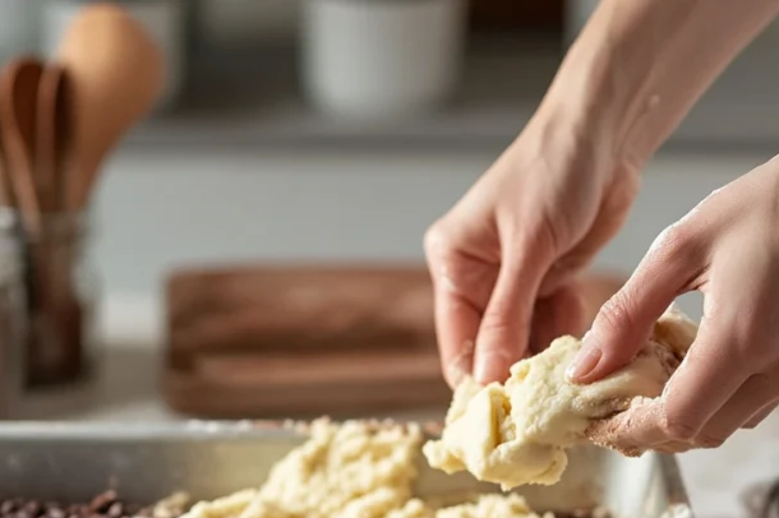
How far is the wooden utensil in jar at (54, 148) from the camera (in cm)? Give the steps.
Opposite edges: (52, 63), (51, 215)
Real size ≈ 7.2 cm
Size in pixels = √((52 - 51)² + (215 - 63)²) = 152 px
Focal length ≈ 2140 px
Distance from the camera = focal length × real size / size in pixels = 2140 × 7.2 / 152 = 101.4 cm
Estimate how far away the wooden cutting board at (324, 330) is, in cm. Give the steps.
Opposite edges: (162, 350), (437, 344)
Real size ≈ 13.6 cm
Size in pixels = √((437 - 162)² + (350 - 344)²) = 275 px
Distance from the camera = focal length × real size / size in pixels = 2140 × 13.6 / 275 = 105.8 cm
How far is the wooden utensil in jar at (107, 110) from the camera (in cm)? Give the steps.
Opposite edges: (73, 16), (85, 206)
Real size ≈ 9.2 cm
Size in pixels = √((85 - 73)² + (206 - 16)²) = 190 px
Distance from the camera = focal length × real size / size in pixels = 2140 × 9.2 / 190 = 103.6 cm
